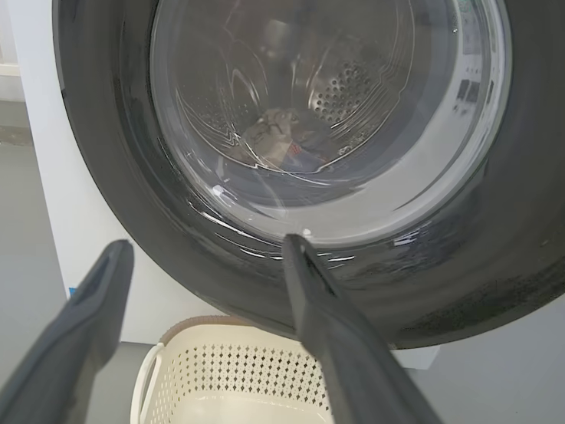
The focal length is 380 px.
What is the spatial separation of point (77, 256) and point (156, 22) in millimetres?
311

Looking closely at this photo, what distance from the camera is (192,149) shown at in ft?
1.337

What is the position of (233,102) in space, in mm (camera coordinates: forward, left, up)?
(391, 52, 117)

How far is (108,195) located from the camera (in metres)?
0.374

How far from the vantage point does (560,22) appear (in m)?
0.317

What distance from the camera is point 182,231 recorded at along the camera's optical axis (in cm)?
40.0

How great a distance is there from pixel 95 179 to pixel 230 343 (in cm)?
28.2

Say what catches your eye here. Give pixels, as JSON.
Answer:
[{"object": "clothes", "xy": [285, 140]}]

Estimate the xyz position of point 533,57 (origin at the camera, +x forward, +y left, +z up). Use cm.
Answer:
(33.5, -20.9, 13.1)

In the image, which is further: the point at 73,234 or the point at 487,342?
the point at 487,342

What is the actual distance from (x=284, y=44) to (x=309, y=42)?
24 mm

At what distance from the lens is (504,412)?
60.9cm

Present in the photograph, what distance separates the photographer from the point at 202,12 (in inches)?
13.13

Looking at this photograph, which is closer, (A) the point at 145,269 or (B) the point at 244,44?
(B) the point at 244,44

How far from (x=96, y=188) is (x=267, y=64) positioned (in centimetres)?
23.6

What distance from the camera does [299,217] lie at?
46.5 cm

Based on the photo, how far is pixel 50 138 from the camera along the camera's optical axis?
364 millimetres

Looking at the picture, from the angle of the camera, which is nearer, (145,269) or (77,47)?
(77,47)
